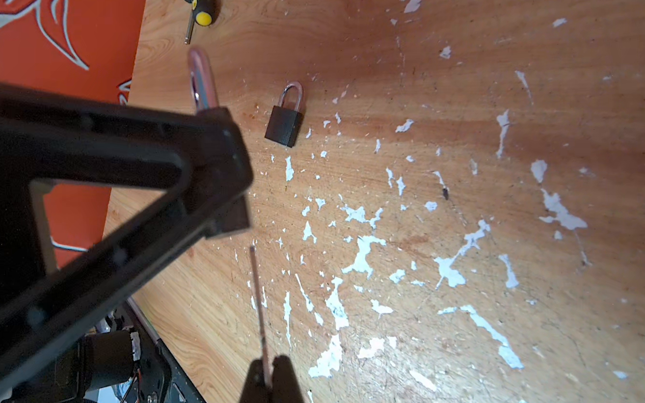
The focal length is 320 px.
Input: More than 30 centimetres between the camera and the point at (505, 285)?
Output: nope
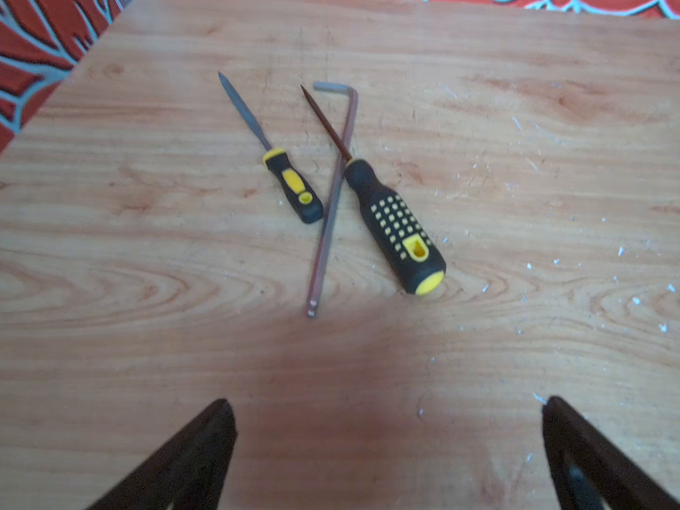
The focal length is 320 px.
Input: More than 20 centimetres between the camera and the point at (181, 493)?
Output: nope
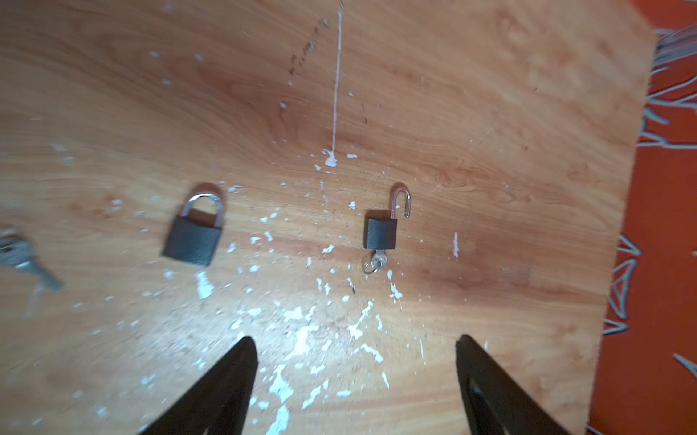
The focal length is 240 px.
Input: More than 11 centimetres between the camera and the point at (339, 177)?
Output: yep
